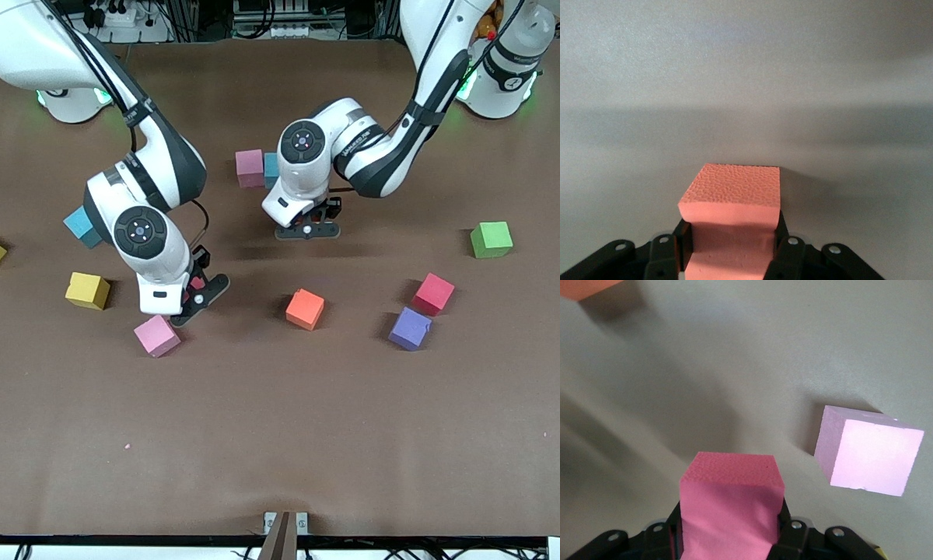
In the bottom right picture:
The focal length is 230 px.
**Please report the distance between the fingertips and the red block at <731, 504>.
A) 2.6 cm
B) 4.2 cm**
B

